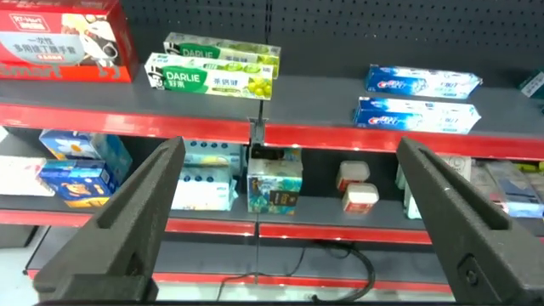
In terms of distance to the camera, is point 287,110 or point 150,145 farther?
point 150,145

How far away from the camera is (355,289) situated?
1133 millimetres

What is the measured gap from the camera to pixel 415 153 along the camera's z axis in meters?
0.116

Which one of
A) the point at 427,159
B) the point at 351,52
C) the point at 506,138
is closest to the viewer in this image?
the point at 427,159

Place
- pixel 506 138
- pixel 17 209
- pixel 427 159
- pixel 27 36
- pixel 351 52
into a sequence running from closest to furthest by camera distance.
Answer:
1. pixel 427 159
2. pixel 27 36
3. pixel 506 138
4. pixel 351 52
5. pixel 17 209

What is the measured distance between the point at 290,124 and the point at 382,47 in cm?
34.8

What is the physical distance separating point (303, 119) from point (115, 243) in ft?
1.388

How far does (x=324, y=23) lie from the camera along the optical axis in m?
0.623

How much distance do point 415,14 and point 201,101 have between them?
1.641 feet

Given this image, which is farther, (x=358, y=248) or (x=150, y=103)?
(x=358, y=248)

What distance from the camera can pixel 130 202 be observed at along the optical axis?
3.61 inches

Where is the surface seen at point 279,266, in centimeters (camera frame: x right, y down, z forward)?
(2.3, 42.5, 108.6)

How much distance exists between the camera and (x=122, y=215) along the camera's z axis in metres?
0.086

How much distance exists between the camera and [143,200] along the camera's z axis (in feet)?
0.302

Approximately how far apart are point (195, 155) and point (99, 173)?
0.239m

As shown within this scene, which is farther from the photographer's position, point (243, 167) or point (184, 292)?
point (184, 292)

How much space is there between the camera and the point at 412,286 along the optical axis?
113.2 cm

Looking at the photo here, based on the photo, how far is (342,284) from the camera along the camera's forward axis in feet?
3.643

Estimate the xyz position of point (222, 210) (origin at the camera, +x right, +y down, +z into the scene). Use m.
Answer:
(-0.145, 0.150, 0.792)

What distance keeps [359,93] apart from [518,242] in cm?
49.5

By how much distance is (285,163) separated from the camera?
0.676 m

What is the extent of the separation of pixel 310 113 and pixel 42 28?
447mm

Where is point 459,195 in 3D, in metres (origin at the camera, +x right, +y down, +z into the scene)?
(0.064, 0.013, 0.095)
